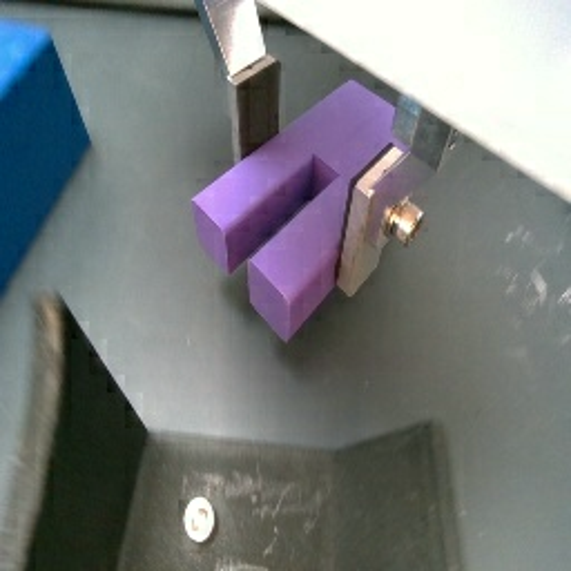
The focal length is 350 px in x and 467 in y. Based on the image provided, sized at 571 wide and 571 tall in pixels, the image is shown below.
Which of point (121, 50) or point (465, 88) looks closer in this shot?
point (465, 88)

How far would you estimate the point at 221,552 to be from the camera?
0.377ft

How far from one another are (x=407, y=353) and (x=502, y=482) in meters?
0.051

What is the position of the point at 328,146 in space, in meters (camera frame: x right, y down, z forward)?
(0.024, -0.051, 0.167)

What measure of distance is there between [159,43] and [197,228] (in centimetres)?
17.3

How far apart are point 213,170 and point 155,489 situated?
0.134 m

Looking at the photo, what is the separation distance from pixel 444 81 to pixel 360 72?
21.5 centimetres

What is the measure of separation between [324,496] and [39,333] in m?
0.097

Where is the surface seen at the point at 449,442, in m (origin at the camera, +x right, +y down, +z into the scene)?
(0.069, 0.047, 0.140)

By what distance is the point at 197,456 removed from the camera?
128mm

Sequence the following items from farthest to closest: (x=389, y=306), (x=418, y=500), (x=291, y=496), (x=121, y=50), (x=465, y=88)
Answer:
(x=121, y=50), (x=389, y=306), (x=291, y=496), (x=418, y=500), (x=465, y=88)

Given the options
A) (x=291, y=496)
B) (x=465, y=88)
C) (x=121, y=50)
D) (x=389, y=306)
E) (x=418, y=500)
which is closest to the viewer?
(x=465, y=88)

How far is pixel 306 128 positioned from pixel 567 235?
152mm

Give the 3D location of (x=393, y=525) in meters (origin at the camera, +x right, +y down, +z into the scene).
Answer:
(0.034, 0.053, 0.103)

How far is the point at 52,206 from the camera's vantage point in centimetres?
18.7

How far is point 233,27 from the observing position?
13.9 cm

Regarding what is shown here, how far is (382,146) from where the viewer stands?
0.169m

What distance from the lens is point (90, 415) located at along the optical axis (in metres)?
0.090

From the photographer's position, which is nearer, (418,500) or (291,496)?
(418,500)

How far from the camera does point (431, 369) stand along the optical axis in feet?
0.506

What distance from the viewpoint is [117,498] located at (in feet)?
0.353

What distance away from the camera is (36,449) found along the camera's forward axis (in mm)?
74

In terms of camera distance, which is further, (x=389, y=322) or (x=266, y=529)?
(x=389, y=322)
